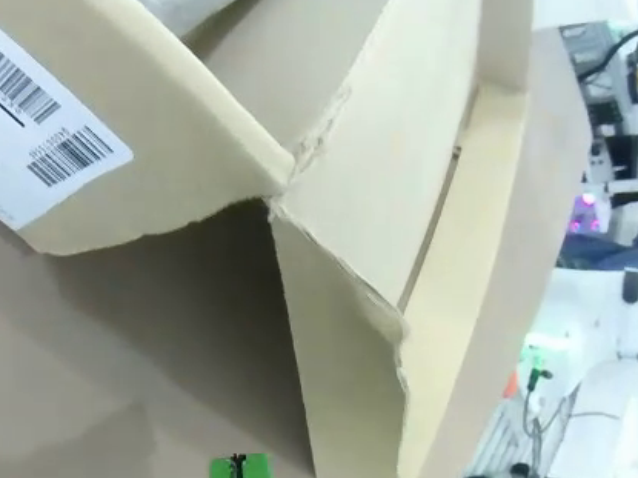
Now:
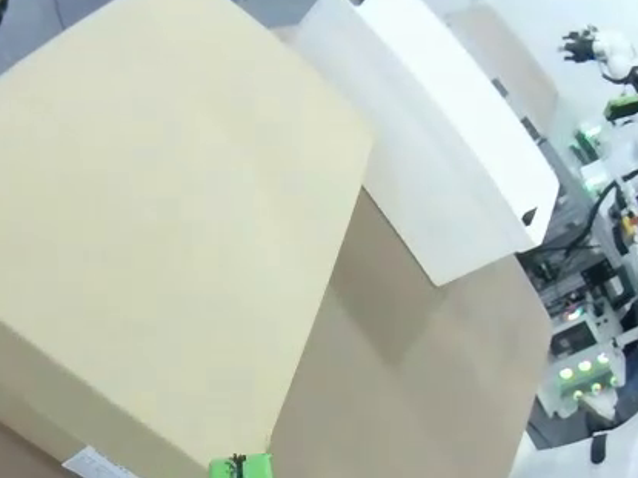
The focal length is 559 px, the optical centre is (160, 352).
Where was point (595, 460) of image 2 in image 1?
[627, 298]
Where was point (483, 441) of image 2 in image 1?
[530, 237]
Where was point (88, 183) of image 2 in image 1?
out of view
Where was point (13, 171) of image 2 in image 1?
out of view
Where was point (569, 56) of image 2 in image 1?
out of view
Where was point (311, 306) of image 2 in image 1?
out of view
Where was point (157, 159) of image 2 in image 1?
out of view
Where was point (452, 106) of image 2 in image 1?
out of view
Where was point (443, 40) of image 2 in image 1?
out of view
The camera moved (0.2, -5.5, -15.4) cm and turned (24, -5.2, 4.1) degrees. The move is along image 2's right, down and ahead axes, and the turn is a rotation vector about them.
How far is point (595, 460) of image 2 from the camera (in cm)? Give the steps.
Same point in image 1: (627, 298)
Lens distortion: too large to triangulate
Depth by eye: about 58.7 cm
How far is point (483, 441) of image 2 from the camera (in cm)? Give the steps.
Same point in image 1: (530, 237)
Lens distortion: too large to triangulate
Depth by eye: about 54.4 cm
